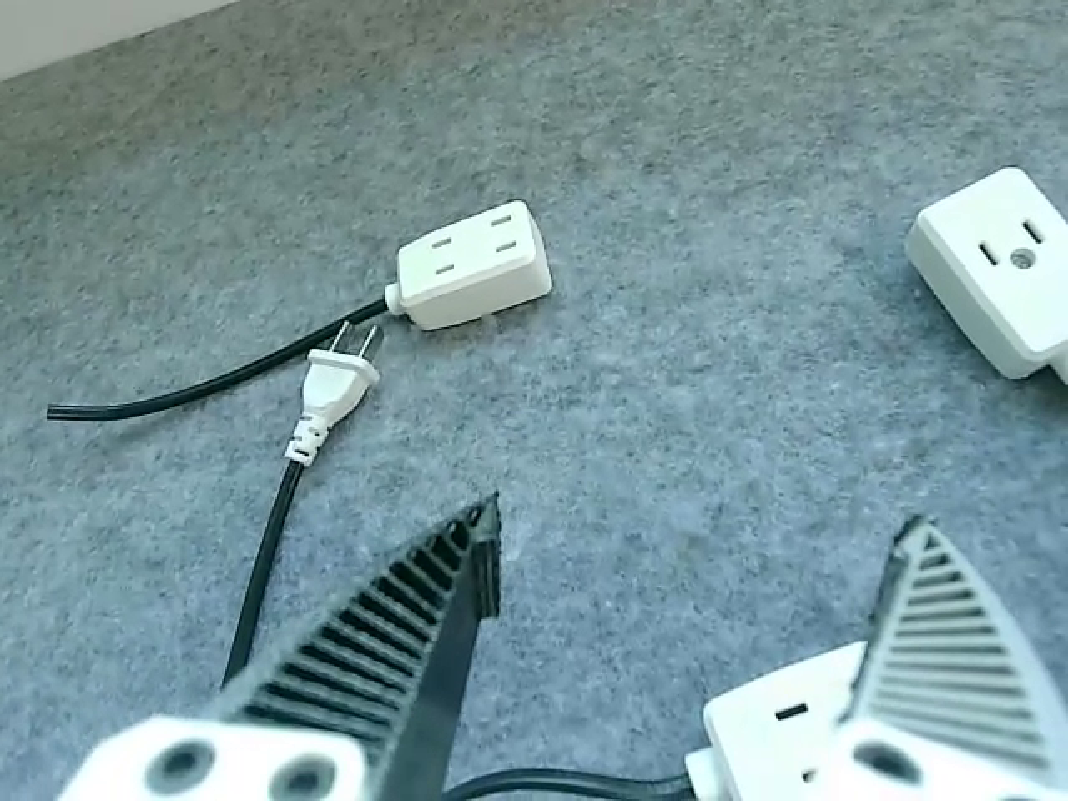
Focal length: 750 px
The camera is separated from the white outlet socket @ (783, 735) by 0.15 m.
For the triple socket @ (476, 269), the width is 0.03 m.
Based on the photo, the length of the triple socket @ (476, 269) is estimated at 0.05 m.
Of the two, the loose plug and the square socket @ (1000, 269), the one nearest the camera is the square socket.
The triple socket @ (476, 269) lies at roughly 0.24 m from the camera.
